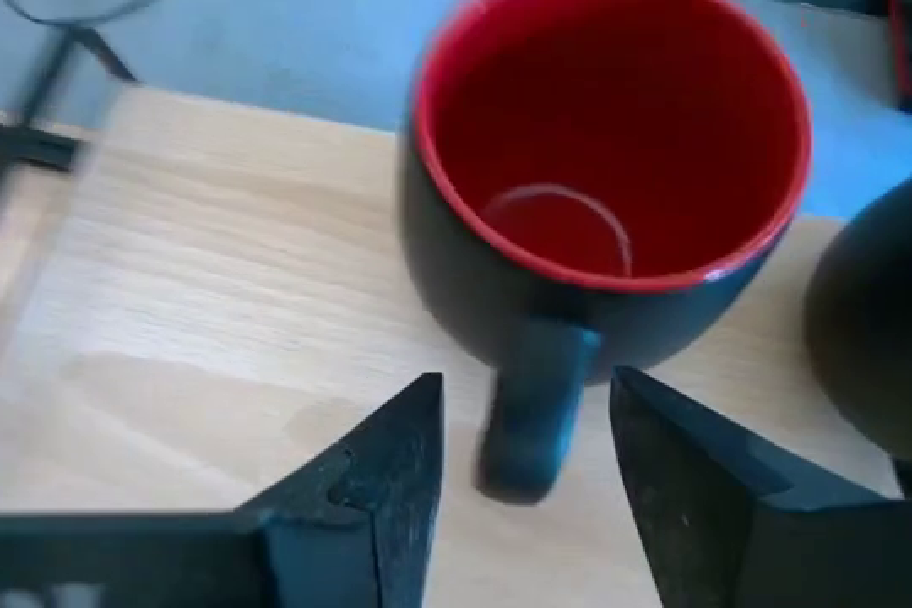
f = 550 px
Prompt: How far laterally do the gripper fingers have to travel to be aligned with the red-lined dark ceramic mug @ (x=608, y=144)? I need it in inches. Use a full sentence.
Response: Laterally, the red-lined dark ceramic mug @ (x=608, y=144) lies away from the gripper tips by 1.2 inches to the right.

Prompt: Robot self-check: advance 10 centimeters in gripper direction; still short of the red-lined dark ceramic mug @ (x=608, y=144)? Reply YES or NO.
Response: NO

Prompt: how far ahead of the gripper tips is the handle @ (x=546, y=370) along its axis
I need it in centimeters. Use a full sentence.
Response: The fingertips would draw level with the handle @ (x=546, y=370) after a forward move of 0.5 centimeters.

